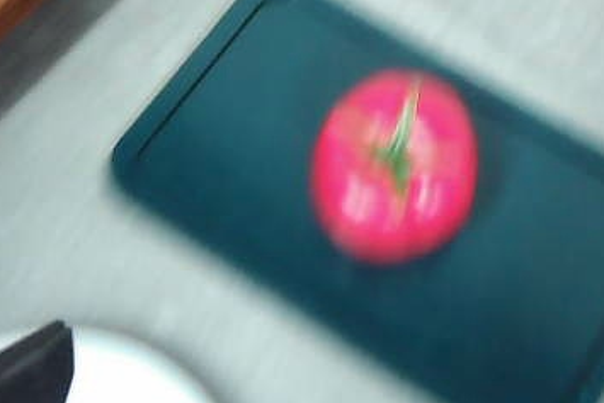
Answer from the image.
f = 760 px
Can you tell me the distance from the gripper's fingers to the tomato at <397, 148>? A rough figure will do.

21 centimeters

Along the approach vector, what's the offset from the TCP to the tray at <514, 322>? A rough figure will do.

21 centimeters

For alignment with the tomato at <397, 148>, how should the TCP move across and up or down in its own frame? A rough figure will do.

2 centimeters to the right / 4 centimeters down

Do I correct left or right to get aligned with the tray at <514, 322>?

right

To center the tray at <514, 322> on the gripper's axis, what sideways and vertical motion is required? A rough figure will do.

8 centimeters to the right / 13 centimeters down

